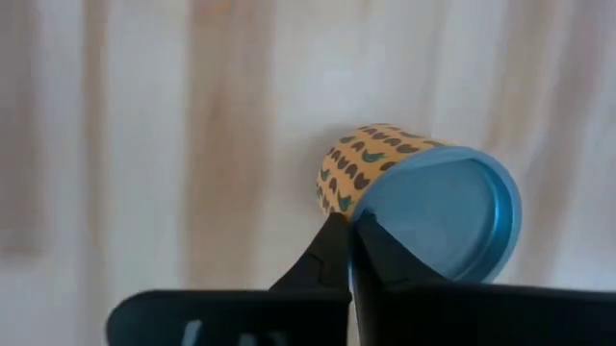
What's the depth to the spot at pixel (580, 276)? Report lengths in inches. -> 9 in.
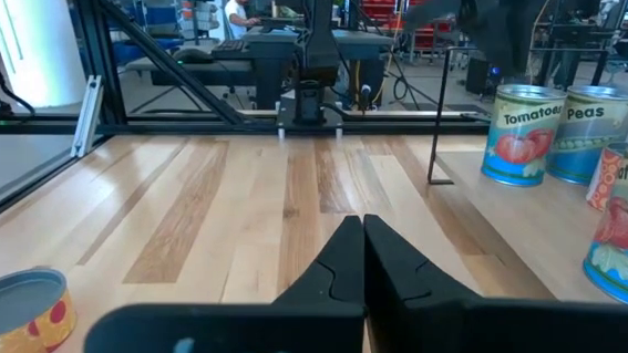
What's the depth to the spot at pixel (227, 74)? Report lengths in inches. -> 42 in.
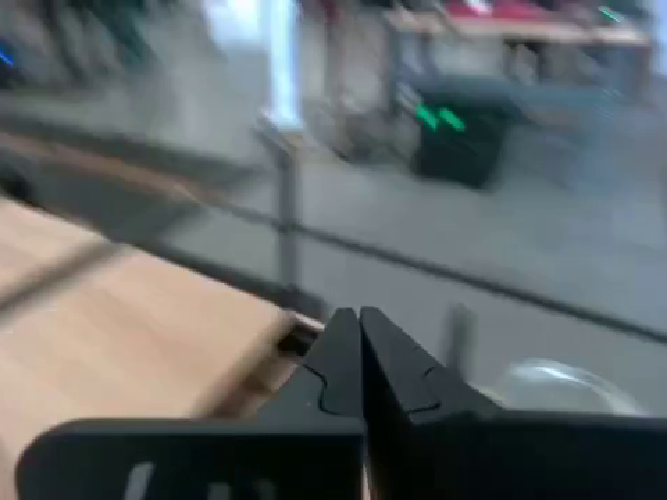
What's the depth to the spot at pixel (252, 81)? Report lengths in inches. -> 170 in.
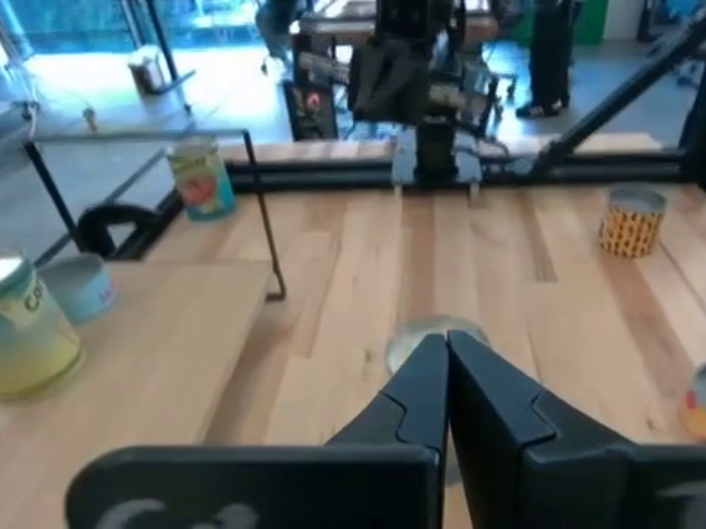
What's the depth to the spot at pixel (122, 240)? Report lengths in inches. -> 25 in.
